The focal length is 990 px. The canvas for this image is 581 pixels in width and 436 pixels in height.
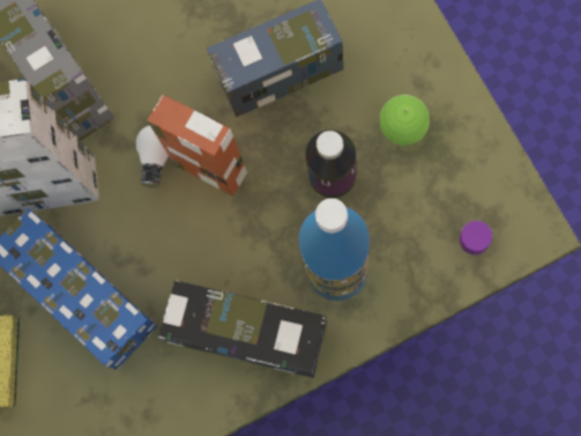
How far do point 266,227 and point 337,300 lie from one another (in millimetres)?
132

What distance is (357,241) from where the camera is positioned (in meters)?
1.04

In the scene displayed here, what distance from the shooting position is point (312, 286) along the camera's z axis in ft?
4.03

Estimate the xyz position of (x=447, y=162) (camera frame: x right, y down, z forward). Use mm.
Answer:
(202, -71, 1270)

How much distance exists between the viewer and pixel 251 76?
121.5cm

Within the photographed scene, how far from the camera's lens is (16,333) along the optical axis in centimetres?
124.6

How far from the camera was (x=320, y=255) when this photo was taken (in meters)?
1.03

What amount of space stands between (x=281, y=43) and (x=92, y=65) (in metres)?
0.27

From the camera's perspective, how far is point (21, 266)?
1209 mm

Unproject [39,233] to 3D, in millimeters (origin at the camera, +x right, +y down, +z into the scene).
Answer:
(-303, 18, 1218)

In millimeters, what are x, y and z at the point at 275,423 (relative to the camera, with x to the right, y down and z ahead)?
(-29, 401, 1942)

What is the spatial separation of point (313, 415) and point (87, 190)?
2.857ft

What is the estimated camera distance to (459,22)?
83.23 inches

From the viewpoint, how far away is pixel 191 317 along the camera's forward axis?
1183 millimetres

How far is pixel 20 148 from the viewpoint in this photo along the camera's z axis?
1.06 meters
